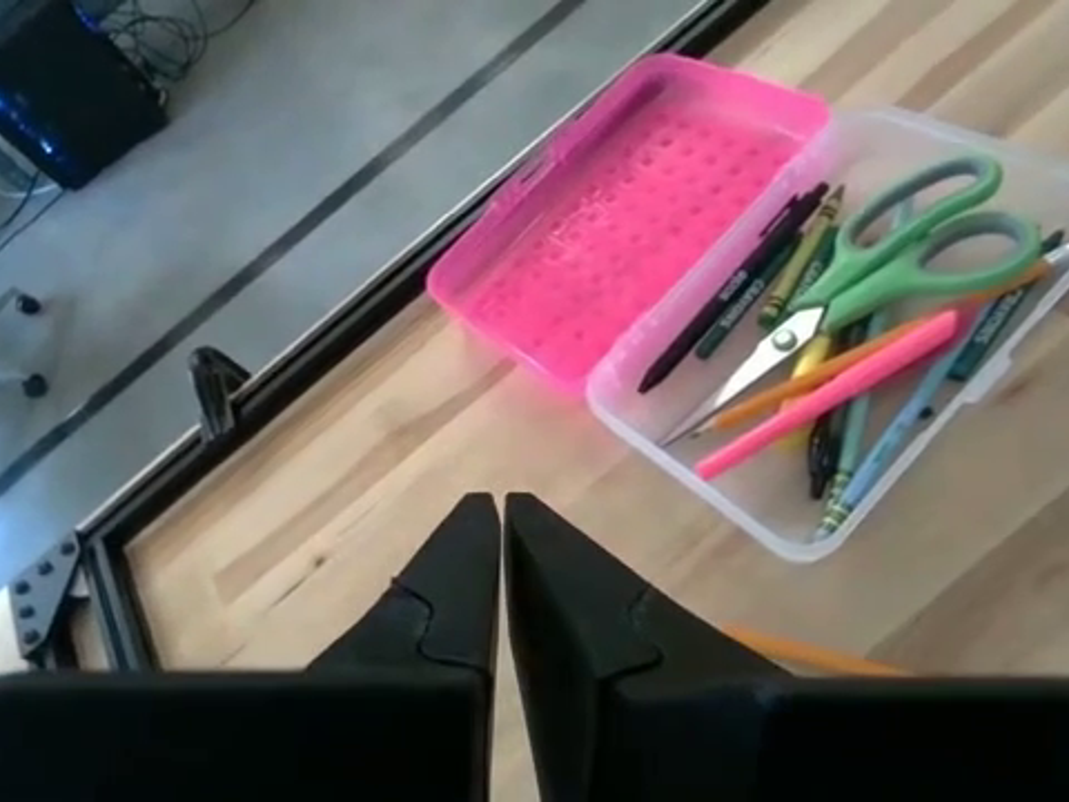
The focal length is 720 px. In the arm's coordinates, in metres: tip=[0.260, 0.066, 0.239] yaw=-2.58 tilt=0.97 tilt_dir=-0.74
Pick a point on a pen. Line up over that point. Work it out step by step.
Pen: at (800, 208)
Going straight down, the gripper lands at: (681, 748)
Gap right in the picture ≈ 0.107 m
Gap up in the picture ≈ 0.248 m
Picture right, in the arm's axes = (cos(yaw), sin(yaw)) = (cos(-2.58), sin(-2.58)) = (-0.846, -0.533)
Picture up, in the arm's axes = (-sin(yaw), cos(yaw)) = (0.533, -0.846)
Move = gap right · picture right + gap up · picture up = 0.107 · (-0.846, -0.533) + 0.248 · (0.533, -0.846) = (0.042, -0.267) m
New position = tip + move = (0.260, 0.066) + (0.042, -0.267) = (0.302, -0.201) m
Distance to move = √(0.042² + (-0.267)²) = 0.270 m
Lined up already (within 0.02 m)? 0.270 ≥ 0.02, so no
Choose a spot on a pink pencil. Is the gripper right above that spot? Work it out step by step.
Pink pencil: at (938, 330)
Going straight down, the gripper lands at: (681, 748)
Gap right in the picture ≈ 0.140 m
Gap up in the picture ≈ 0.153 m
Picture right, in the arm's axes = (cos(yaw), sin(yaw)) = (cos(-2.58), sin(-2.58)) = (-0.846, -0.533)
Picture up, in the arm's axes = (-sin(yaw), cos(yaw)) = (0.533, -0.846)
Move = gap right · picture right + gap up · picture up = 0.140 · (-0.846, -0.533) + 0.153 · (0.533, -0.846) = (-0.037, -0.204) m
New position = tip + move = (0.260, 0.066) + (-0.037, -0.204) = (0.223, -0.138) m
Distance to move = √((-0.037)² + (-0.204)²) = 0.207 m
Lined up (within 0.02 m)? 0.207 ≥ 0.02, so no
